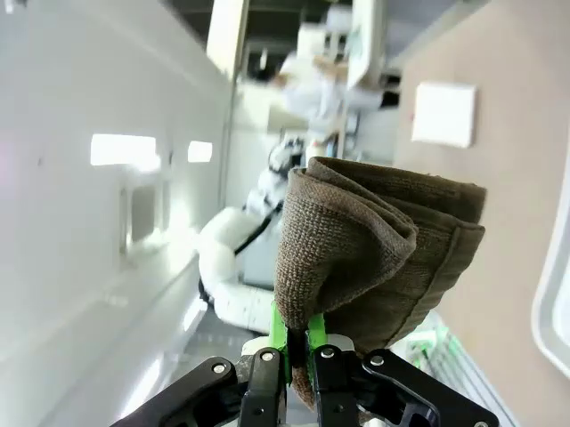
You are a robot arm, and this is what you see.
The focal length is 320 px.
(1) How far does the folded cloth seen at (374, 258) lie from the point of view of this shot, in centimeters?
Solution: 11.7 cm.
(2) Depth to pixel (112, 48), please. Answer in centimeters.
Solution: 204.6 cm.
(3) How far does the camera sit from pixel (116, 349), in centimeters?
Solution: 245.5 cm.
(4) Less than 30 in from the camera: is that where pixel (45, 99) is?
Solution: No.
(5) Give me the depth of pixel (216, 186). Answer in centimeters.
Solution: 536.9 cm.
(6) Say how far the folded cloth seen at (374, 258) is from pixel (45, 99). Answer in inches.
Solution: 85.1 in.
